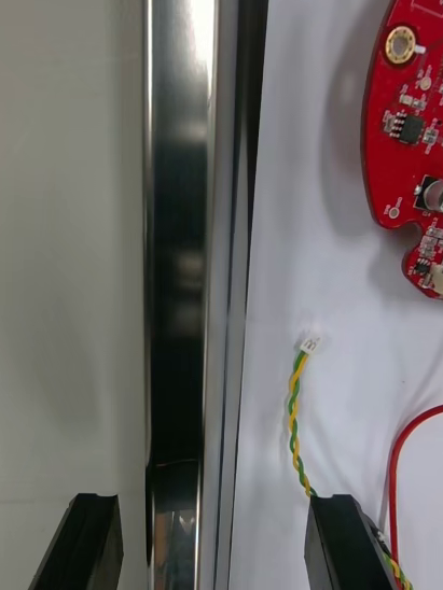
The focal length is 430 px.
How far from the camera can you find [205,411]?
0.082m

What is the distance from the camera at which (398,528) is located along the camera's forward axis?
0.131m

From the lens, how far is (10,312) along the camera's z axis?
10.4 cm

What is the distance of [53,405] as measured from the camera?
0.370 ft

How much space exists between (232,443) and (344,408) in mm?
32

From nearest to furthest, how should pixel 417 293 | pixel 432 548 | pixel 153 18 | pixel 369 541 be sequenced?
pixel 153 18
pixel 369 541
pixel 417 293
pixel 432 548

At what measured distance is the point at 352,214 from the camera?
0.101 m

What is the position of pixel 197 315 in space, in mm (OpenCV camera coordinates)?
(-4, 4, 77)

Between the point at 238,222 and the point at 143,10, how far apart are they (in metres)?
0.042

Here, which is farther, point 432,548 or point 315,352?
point 432,548

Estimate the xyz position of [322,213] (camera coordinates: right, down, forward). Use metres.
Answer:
(0.024, -0.019, 0.100)

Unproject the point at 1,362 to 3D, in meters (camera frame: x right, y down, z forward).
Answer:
(-0.057, 0.017, 0.108)

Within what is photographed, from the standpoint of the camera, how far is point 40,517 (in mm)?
124

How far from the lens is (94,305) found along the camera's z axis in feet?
0.345

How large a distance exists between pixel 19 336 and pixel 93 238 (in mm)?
32

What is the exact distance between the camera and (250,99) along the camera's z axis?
88 millimetres

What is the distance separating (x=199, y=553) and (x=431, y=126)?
0.102 meters

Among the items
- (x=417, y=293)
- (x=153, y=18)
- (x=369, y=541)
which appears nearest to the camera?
(x=153, y=18)

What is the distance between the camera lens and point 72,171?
0.096 meters

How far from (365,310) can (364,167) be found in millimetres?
38

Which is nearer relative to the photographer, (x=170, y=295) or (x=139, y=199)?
(x=170, y=295)

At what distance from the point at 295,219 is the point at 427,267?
0.031m

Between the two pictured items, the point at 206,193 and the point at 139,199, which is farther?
the point at 139,199
